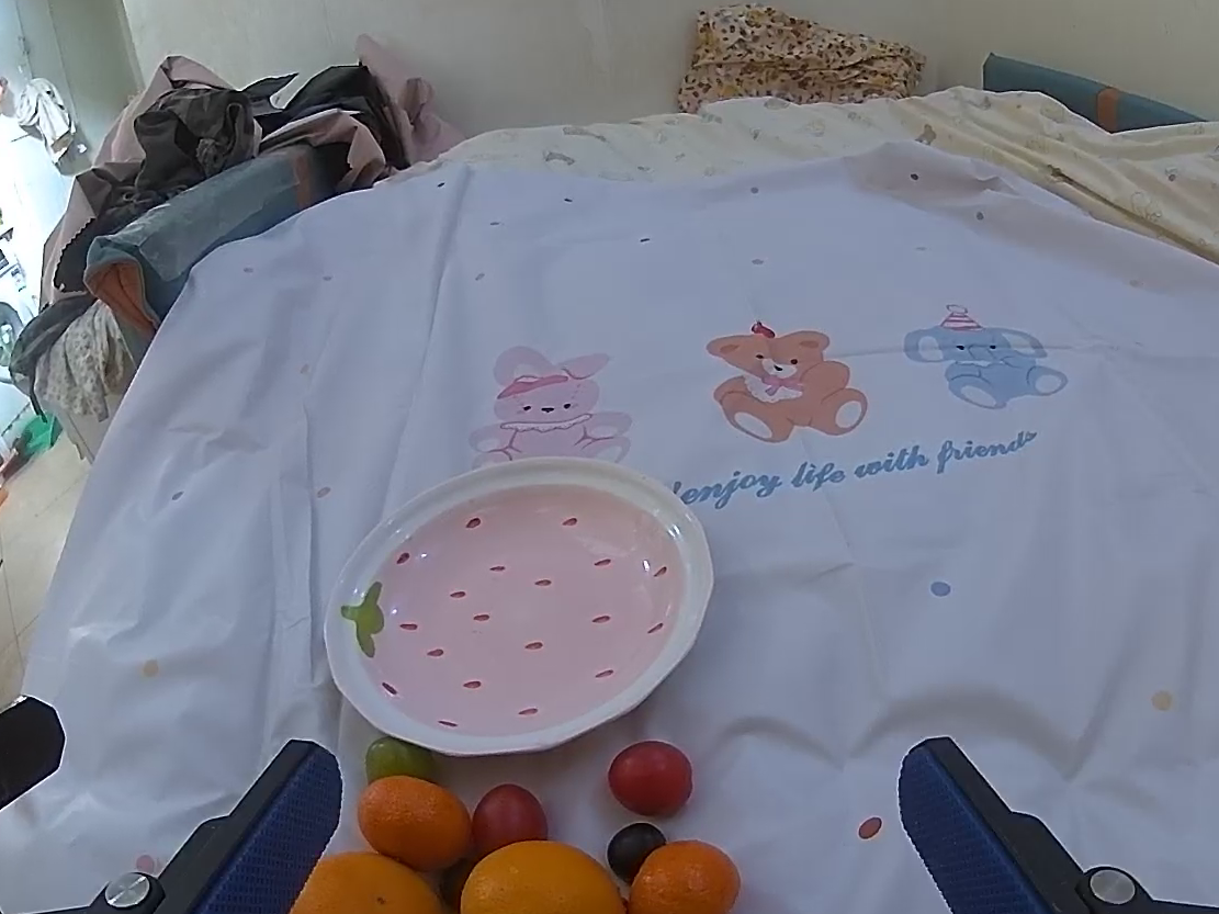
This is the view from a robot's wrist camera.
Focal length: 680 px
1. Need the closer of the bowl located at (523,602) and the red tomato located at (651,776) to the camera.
The red tomato is closest.
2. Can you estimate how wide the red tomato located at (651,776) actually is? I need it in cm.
Around 3.3 centimetres, I'd say.
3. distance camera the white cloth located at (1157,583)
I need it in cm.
Looks like 27.9 centimetres.
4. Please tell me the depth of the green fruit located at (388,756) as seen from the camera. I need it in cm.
Roughly 27.0 centimetres.
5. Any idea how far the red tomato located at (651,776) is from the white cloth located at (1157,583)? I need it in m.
Straight line: 0.286 metres.
